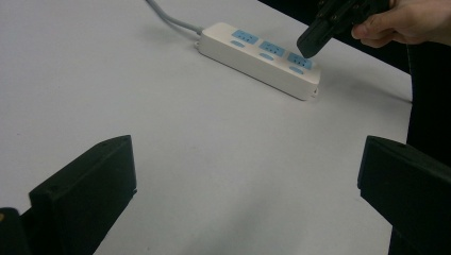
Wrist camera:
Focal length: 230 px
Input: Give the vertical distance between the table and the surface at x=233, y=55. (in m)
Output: 0.018 m
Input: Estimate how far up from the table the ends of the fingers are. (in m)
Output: 0.075 m
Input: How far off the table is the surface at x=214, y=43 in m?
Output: 0.023 m
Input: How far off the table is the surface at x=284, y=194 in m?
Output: 0.000 m
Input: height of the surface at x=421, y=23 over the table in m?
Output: 0.115 m
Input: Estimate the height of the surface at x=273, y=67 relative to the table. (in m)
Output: 0.026 m
